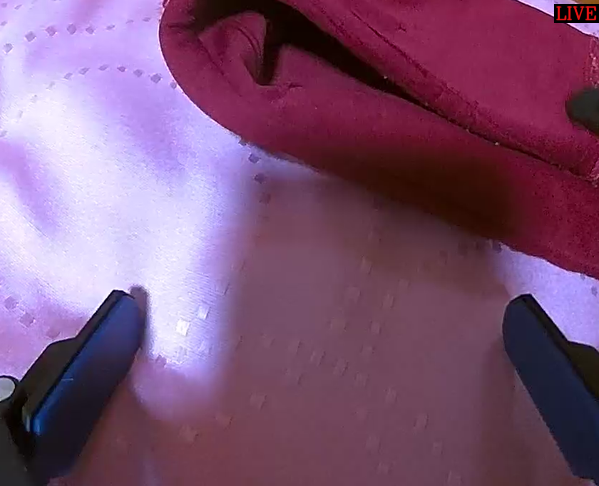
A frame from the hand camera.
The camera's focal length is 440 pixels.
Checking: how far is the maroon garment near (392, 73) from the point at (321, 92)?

23 mm.

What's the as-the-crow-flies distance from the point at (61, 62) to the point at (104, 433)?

123 mm.

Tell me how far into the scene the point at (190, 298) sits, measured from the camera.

102 mm.

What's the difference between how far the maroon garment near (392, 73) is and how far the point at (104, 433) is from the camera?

37 mm.

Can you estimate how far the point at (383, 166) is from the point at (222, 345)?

63 mm.

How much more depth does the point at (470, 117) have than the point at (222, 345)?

20 mm.

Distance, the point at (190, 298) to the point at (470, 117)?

92 mm.

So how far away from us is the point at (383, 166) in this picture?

116 mm.

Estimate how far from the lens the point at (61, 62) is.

131 mm.

